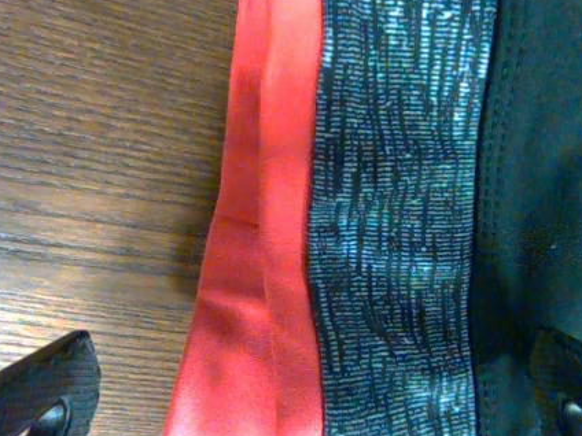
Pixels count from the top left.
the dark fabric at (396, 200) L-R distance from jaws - Right by 2.1 cm.
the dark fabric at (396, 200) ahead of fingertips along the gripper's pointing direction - 3.4 cm.
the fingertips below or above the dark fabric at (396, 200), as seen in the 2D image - Below.
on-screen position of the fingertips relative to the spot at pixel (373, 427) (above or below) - Above.
